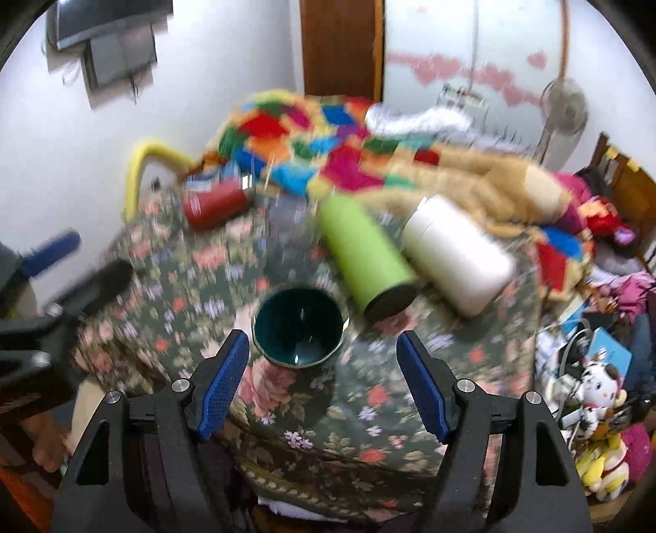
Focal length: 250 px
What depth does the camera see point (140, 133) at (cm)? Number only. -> 95.5
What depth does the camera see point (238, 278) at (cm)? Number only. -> 32.9
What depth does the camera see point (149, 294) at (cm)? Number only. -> 32.1
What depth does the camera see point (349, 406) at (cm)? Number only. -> 22.0
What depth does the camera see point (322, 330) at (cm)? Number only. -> 22.6
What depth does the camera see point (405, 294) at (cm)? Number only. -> 25.0
